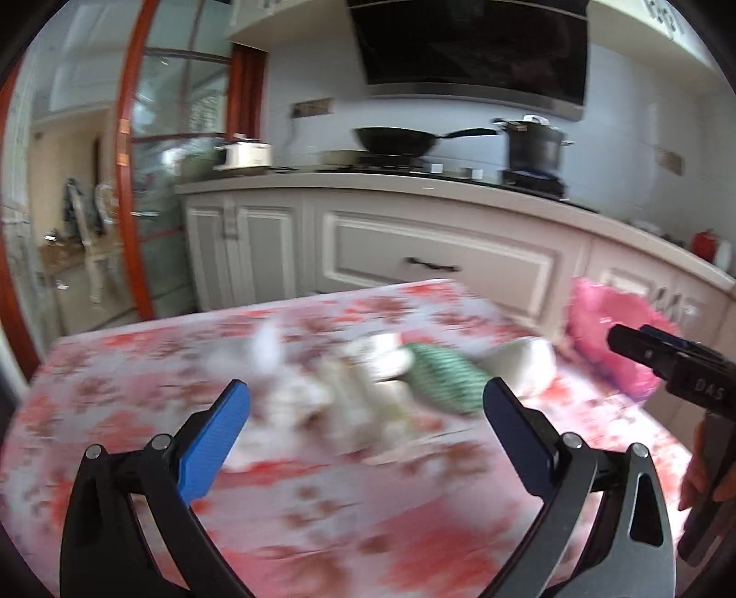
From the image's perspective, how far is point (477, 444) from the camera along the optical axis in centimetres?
21.6

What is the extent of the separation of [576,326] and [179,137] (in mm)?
1714

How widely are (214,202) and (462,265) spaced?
3.055 feet

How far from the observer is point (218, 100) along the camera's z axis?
114.5cm

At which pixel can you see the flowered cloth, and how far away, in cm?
(322, 520), 15.3 cm

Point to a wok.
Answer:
(398, 140)

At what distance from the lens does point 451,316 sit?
1.413 feet

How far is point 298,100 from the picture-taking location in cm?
120.4

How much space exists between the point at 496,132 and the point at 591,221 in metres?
0.419

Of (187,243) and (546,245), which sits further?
(187,243)

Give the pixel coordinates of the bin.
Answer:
(607,341)

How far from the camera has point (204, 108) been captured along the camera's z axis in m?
1.099

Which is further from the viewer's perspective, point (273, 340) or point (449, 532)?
point (273, 340)

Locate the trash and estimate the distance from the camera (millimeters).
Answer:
(368, 382), 229 millimeters

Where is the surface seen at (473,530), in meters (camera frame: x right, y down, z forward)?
(0.076, 0.162, 0.143)

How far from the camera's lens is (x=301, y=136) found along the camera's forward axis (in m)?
1.281

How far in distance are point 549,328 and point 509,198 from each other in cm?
33.3

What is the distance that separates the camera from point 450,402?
9.70 inches

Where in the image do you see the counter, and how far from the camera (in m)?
(460,196), 0.563 m

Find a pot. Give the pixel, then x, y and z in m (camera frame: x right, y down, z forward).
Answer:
(534, 147), at (0.477, -0.440, 0.614)

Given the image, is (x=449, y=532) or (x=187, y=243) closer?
(x=449, y=532)

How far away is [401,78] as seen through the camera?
2.843 ft

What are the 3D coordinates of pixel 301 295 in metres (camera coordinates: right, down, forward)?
(-0.214, -0.024, 0.927)
